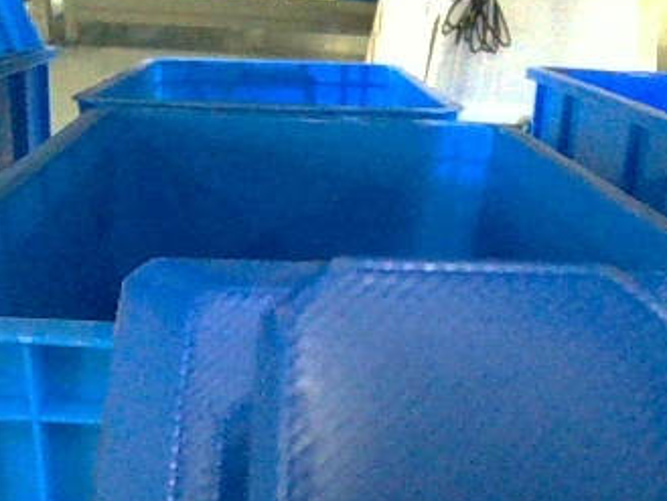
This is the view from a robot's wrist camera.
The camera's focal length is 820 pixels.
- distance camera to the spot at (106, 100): 64.0 cm
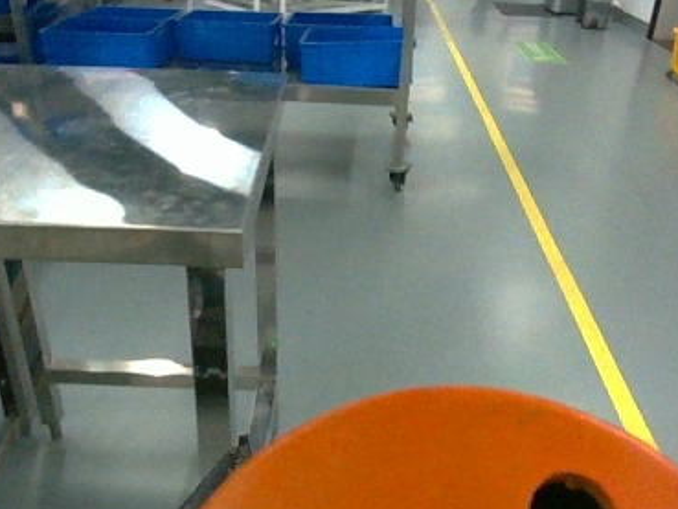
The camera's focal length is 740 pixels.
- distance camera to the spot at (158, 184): 78.8 cm
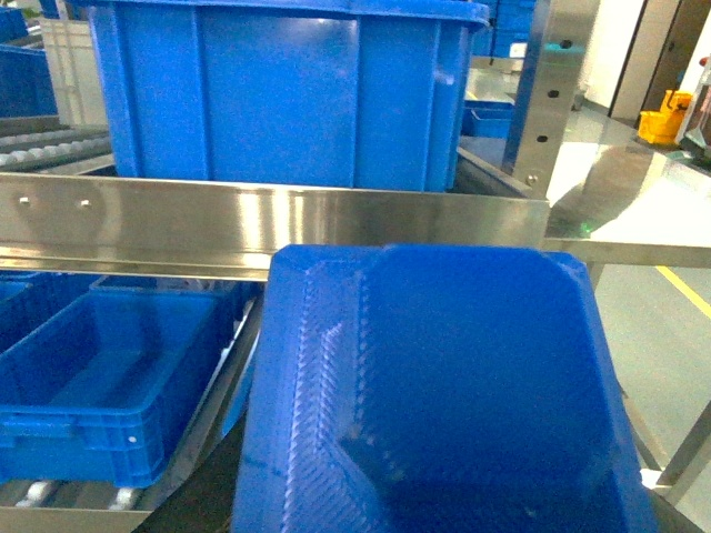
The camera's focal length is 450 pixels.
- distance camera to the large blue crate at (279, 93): 38.5 cm
